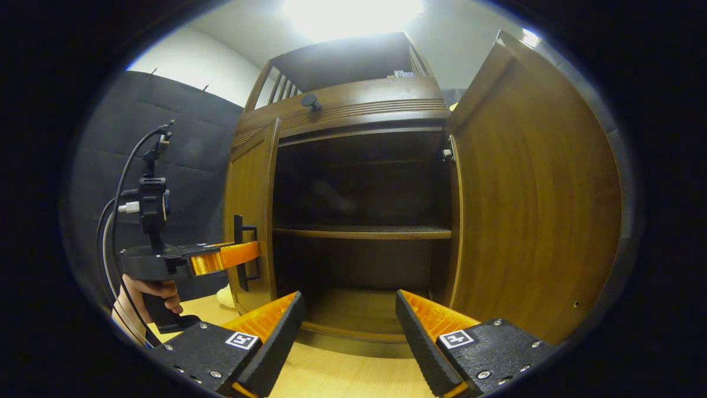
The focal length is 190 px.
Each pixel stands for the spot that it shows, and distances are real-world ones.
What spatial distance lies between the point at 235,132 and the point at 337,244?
57.0 cm

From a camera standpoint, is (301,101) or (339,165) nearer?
(301,101)

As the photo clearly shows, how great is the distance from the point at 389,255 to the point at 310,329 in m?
0.40

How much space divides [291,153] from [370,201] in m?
0.33

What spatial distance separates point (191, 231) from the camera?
0.81m

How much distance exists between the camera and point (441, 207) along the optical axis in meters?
0.40

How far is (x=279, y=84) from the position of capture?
0.67 metres

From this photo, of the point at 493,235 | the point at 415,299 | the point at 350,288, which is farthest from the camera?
the point at 350,288

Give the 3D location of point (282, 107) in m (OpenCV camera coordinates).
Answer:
(-0.177, -0.267, 0.406)

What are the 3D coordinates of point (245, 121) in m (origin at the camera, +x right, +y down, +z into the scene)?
(-0.308, -0.258, 0.440)

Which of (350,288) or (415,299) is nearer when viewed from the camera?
(415,299)

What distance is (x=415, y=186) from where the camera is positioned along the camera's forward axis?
622 millimetres

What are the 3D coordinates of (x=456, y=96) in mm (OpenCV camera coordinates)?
(646, -744, 904)

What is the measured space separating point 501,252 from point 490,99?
0.18m

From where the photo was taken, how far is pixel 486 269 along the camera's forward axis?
0.539ft

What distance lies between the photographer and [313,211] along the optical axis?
717mm

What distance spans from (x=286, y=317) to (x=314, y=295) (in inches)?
21.40

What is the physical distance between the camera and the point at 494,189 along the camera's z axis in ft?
0.53

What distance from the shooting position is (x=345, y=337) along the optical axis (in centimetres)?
31.8

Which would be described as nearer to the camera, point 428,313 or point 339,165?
point 428,313

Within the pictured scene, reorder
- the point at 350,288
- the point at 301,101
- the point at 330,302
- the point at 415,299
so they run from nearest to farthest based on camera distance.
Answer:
the point at 415,299, the point at 301,101, the point at 330,302, the point at 350,288

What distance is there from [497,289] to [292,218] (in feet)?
2.32

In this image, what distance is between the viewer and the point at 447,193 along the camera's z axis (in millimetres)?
334
